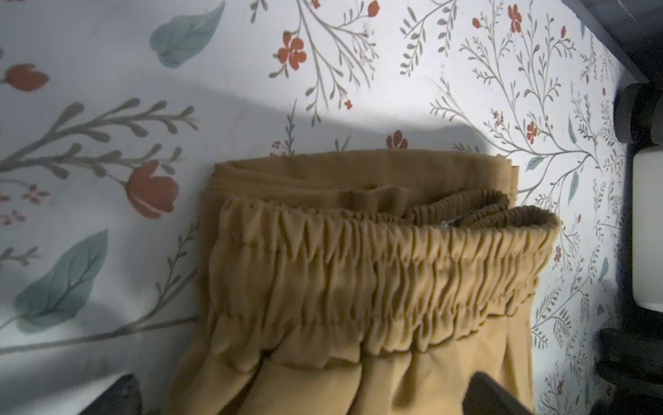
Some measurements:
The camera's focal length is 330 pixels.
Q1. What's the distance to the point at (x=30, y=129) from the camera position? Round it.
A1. 8 cm

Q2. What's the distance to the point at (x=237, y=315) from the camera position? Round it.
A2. 10 cm

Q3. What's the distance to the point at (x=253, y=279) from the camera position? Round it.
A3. 10 cm

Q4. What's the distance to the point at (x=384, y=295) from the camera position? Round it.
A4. 12 cm

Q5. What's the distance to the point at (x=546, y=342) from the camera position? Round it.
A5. 29 cm

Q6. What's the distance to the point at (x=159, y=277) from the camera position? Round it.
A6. 11 cm

